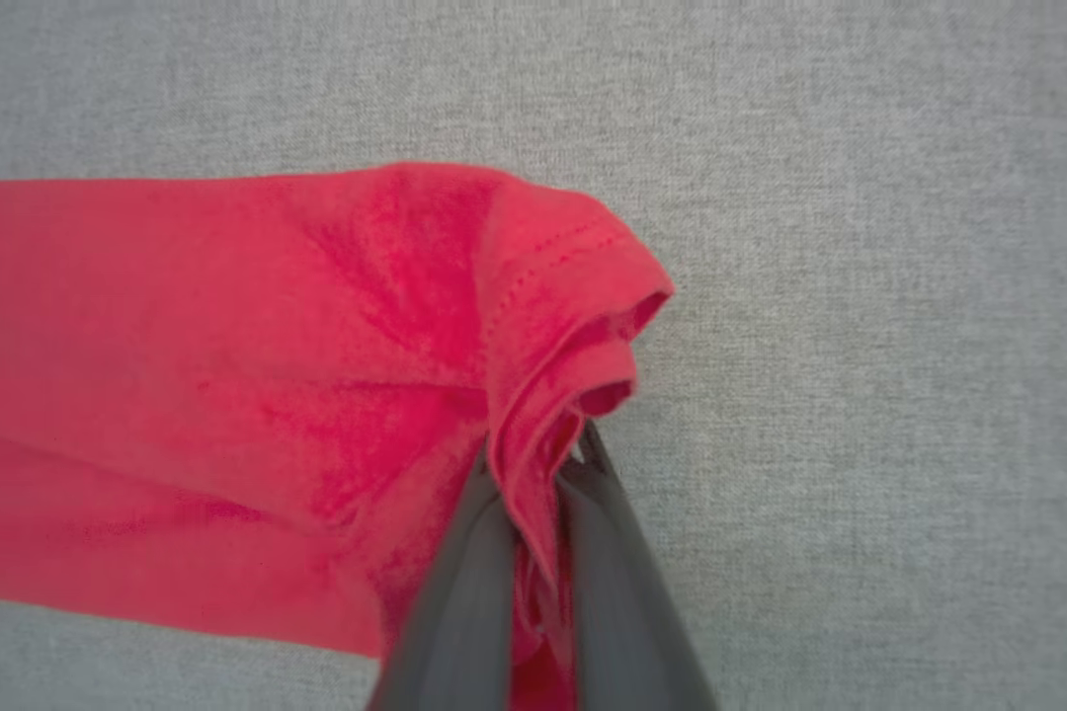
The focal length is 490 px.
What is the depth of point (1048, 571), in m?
0.114
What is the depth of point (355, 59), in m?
0.140
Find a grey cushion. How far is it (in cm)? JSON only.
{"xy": [874, 164], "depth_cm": 12.2}
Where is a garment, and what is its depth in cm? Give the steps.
Position in the image: (220, 361)
Edge pixels: (200, 630), (295, 176)
Size in pixels = sqrt((295 - 200)**2 + (630 - 176)**2) = 464 px
True size ~ 13.9 cm
Distance = focal length * true size / size in pixels = 490 * 13.9 / 464 = 14.7 cm
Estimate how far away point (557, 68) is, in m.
0.132
